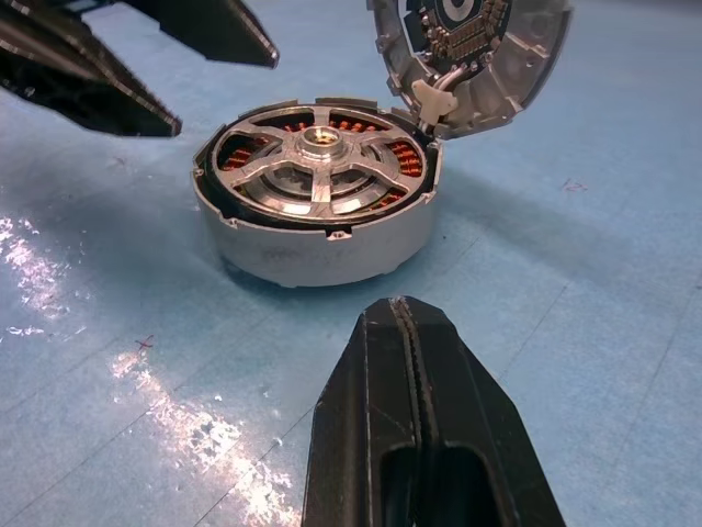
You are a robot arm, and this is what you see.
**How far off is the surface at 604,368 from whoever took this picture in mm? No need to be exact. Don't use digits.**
One hundred forty-three millimetres

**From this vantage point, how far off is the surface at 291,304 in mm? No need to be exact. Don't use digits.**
One hundred sixty-three millimetres

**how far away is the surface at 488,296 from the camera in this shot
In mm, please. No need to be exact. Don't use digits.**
One hundred sixty-two millimetres

